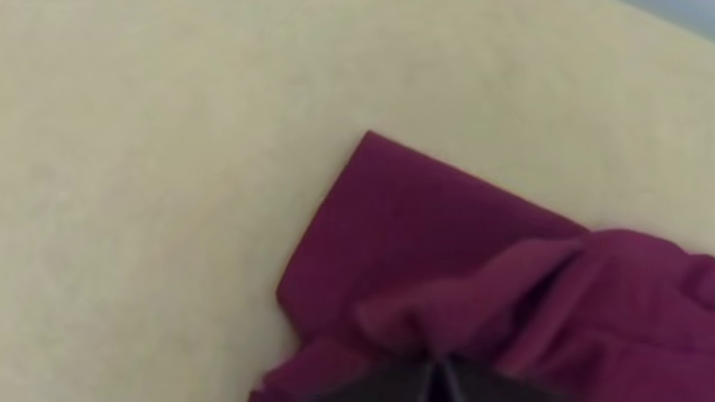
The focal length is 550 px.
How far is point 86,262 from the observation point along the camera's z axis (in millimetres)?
174

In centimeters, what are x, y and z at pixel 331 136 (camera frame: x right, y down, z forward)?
(-1.0, -2.4, 20.8)

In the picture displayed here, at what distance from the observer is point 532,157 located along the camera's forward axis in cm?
22.7

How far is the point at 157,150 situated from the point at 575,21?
0.21m

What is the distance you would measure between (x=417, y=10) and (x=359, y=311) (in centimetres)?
13.5

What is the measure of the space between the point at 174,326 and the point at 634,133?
22.4cm

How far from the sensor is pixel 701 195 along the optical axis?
25.0cm

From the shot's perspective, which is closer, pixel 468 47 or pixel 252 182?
pixel 252 182

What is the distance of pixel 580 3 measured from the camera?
262 millimetres

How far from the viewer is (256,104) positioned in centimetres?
20.4

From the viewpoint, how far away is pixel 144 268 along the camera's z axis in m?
0.18

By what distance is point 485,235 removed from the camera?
0.699ft

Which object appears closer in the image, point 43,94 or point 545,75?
point 43,94

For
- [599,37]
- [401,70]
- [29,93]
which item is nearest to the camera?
[29,93]

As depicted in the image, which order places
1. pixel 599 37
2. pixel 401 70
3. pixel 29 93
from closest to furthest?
pixel 29 93, pixel 401 70, pixel 599 37

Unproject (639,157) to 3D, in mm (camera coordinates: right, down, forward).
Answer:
(137, -23, 244)

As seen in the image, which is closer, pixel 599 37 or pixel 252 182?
pixel 252 182

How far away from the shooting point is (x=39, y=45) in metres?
0.19

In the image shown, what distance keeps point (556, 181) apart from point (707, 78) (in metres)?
0.15

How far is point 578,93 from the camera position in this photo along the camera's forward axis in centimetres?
24.4

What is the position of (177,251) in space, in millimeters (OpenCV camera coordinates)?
(-63, 17, 183)

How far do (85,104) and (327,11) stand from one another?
10.5 cm
